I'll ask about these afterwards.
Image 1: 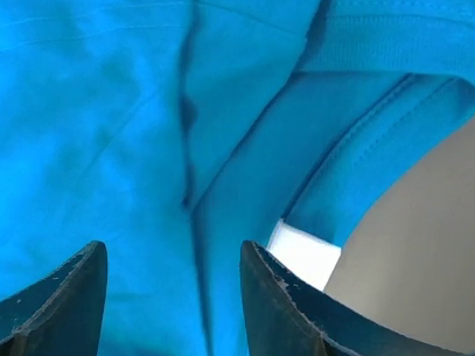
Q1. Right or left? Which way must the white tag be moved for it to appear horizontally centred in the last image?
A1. Left

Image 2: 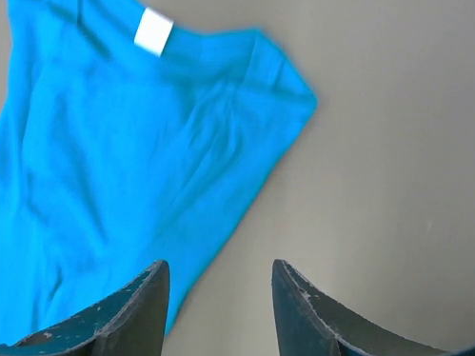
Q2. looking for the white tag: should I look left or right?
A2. Left

